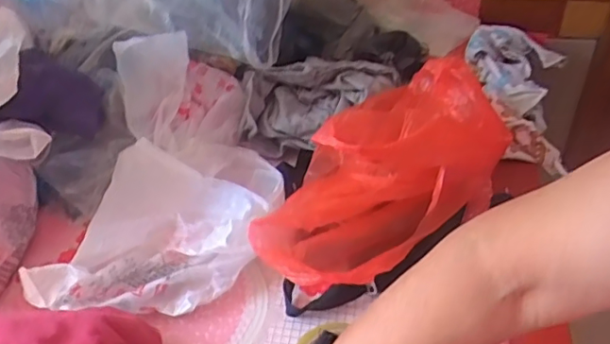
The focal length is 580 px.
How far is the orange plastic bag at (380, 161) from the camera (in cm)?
72.8
